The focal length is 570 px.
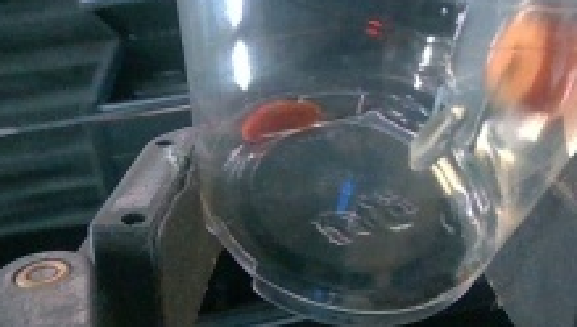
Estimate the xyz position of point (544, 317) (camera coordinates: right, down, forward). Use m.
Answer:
(0.039, 0.023, 0.087)

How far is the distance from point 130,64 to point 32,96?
0.567 m

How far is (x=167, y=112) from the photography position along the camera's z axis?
1.272 m

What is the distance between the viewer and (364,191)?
0.077 metres

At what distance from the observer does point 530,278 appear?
9.0cm

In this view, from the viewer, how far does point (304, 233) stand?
0.081 m

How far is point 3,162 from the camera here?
7.357 ft

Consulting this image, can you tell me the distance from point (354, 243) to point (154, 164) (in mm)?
34

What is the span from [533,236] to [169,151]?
0.060 metres

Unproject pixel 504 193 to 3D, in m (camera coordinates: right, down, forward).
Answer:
(0.029, 0.004, 0.076)

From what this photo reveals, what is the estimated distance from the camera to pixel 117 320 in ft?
0.260

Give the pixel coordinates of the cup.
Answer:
(370, 75)

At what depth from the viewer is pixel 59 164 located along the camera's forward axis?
2.257 m

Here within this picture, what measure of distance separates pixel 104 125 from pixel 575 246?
1293 mm

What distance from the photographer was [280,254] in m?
0.083
